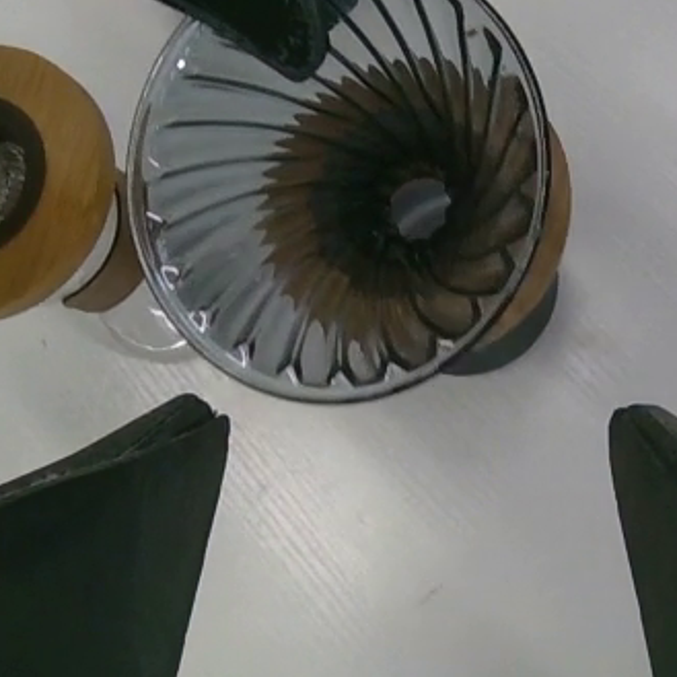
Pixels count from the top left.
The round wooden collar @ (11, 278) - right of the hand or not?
No
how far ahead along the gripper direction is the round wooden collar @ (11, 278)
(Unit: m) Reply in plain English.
For the fingertips to be even with the round wooden collar @ (11, 278), the arm must advance 0.101 metres.
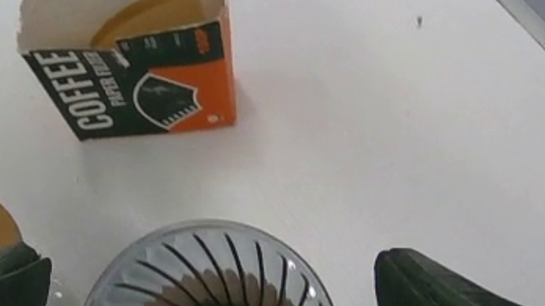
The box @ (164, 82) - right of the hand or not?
No
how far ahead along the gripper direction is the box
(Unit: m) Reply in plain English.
For the fingertips to be even with the box, the arm must advance 0.261 metres.
